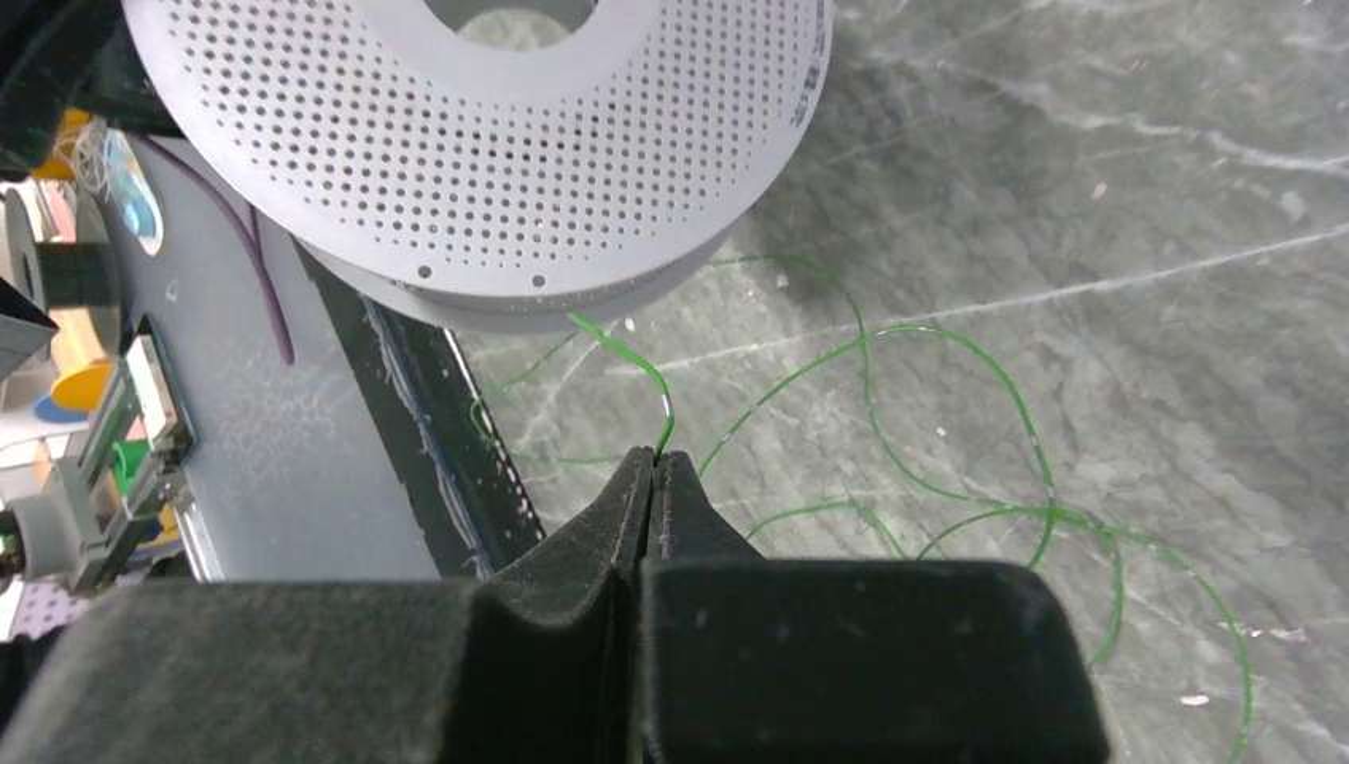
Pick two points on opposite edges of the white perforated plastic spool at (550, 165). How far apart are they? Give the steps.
Physical span ≈ 15.3 cm
Edge pixels: (213, 165), (783, 165)
Span in the image = 783 − 213 = 570 px
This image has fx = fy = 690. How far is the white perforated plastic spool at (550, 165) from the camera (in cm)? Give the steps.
Distance from the camera = focal length × physical span ÷ span in the image = 690 × 15.3 ÷ 570 = 18.5 cm
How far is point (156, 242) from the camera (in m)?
0.728
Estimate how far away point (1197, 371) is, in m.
0.238
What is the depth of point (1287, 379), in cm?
22.5
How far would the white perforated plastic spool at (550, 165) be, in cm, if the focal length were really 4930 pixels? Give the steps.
Distance from the camera = focal length × physical span ÷ span in the image = 4930 × 15.3 ÷ 570 = 132.3 cm
